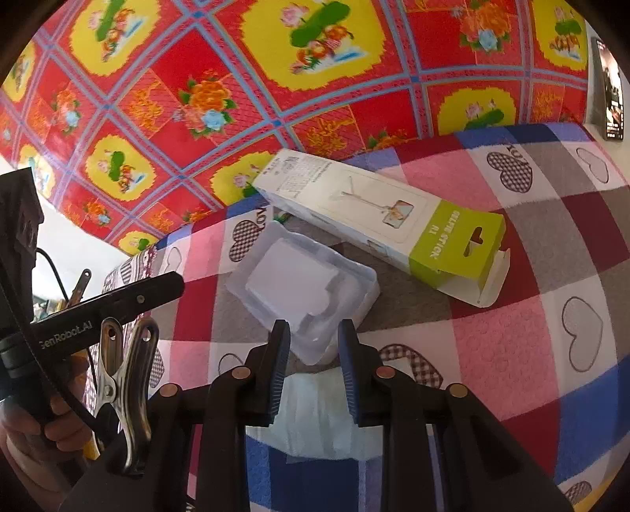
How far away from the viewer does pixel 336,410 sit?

Roughly 13.0 cm

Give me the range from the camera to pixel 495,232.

Roughly 10.9 cm

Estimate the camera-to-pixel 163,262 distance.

Roughly 34.0 cm

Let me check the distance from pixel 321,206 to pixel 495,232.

Roughly 12.3 cm

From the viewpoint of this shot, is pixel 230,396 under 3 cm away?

Nope

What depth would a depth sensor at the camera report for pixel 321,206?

Roughly 17.9 cm

